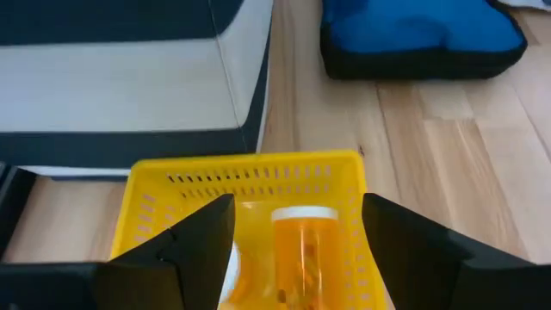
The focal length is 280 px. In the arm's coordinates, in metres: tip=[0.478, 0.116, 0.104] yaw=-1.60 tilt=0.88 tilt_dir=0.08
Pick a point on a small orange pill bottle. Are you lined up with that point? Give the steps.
Small orange pill bottle: at (306, 245)
Spot straight below the gripper: (311, 248)
Gap right in the image ≈ -0.002 m
Gap up in the image ≈ 0.001 m
Image right, in the arm's axes = (cos(yaw), sin(yaw)) = (cos(-1.60), sin(-1.60)) = (-0.029, -1.000)
Image up, in the arm's axes = (-sin(yaw), cos(yaw)) = (1.000, -0.029)
Move = gap right × image right + gap up × image up = -0.002 × (-0.029, -1.000) + 0.001 × (1.000, -0.029) = (0.001, 0.002) m
Goal = tip + move = (0.478, 0.116) + (0.001, 0.002) = (0.479, 0.118) m
Length of the move = √(0.001² + 0.002²) = 0.002 m
Lined up (within 0.02 m)? 0.002 < 0.02, so yes
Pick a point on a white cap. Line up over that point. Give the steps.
White cap: at (305, 211)
Spot straight below the gripper: (311, 248)
Gap right in the image ≈ -0.002 m
Gap up in the image ≈ 0.022 m
Image right, in the arm's axes = (cos(yaw), sin(yaw)) = (cos(-1.60), sin(-1.60)) = (-0.029, -1.000)
Image up, in the arm's axes = (-sin(yaw), cos(yaw)) = (1.000, -0.029)
Move = gap right × image right + gap up × image up = -0.002 × (-0.029, -1.000) + 0.022 × (1.000, -0.029) = (0.022, 0.001) m
Goal = tip + move = (0.478, 0.116) + (0.022, 0.001) = (0.500, 0.117) m
Length of the move = √(0.022² + 0.001²) = 0.022 m
Lined up already (within 0.02 m)? 0.022 ≥ 0.02, so no
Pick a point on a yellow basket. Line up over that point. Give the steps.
Yellow basket: at (274, 181)
Spot straight below the gripper: (311, 248)
Gap right in the image ≈ -0.024 m
Gap up in the image ≈ 0.050 m
Image right, in the arm's axes = (cos(yaw), sin(yaw)) = (cos(-1.60), sin(-1.60)) = (-0.029, -1.000)
Image up, in the arm's axes = (-sin(yaw), cos(yaw)) = (1.000, -0.029)
Move = gap right × image right + gap up × image up = -0.024 × (-0.029, -1.000) + 0.050 × (1.000, -0.029) = (0.051, 0.023) m
Goal = tip + move = (0.478, 0.116) + (0.051, 0.023) = (0.529, 0.139) m
Length of the move = √(0.051² + 0.023²) = 0.056 m
Lined up already (within 0.02 m)? 0.056 ≥ 0.02, so no
